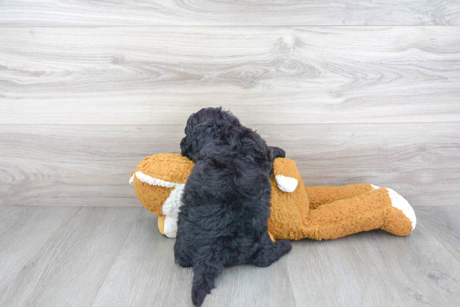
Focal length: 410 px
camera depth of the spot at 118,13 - 0.93 m
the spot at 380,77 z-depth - 0.95 m
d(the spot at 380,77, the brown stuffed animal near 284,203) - 0.38 m
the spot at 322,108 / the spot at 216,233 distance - 0.41 m
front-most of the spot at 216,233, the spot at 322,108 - the spot at 216,233
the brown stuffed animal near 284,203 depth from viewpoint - 0.84 m
